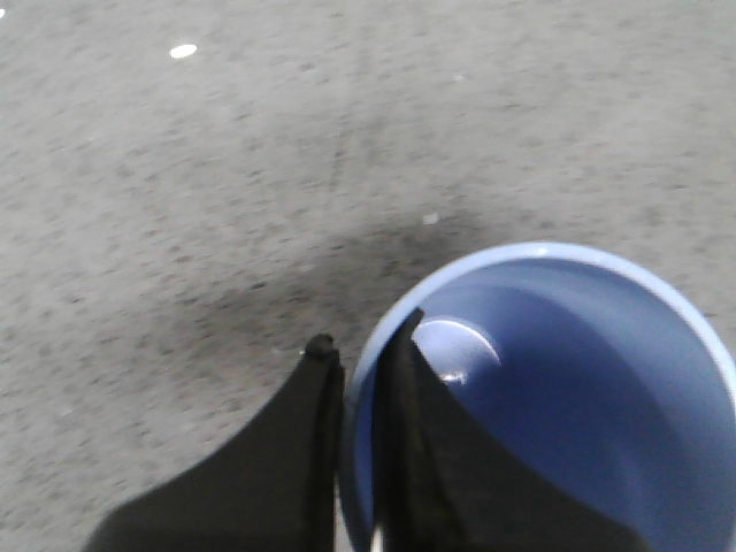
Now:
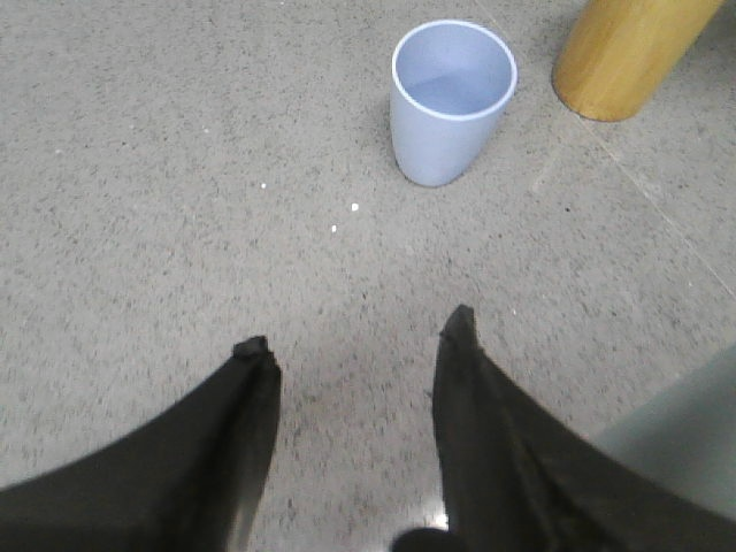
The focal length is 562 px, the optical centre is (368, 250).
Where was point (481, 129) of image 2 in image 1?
out of view
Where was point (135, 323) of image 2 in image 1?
hidden
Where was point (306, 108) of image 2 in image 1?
[655, 76]
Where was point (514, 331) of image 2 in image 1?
out of view
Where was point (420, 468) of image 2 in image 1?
out of view
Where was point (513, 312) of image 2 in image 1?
out of view
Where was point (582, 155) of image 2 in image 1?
out of view
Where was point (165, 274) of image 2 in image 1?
hidden
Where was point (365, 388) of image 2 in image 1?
out of view
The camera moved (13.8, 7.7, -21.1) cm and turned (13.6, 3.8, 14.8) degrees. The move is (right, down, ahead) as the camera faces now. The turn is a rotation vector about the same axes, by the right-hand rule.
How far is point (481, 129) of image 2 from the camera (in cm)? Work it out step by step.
Same point in image 1: out of view, so can't triangulate
Depth by eye ≈ 35.4 cm
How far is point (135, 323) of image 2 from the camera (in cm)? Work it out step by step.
Same point in image 1: hidden, so can't triangulate
Depth by eye ≈ 38.7 cm
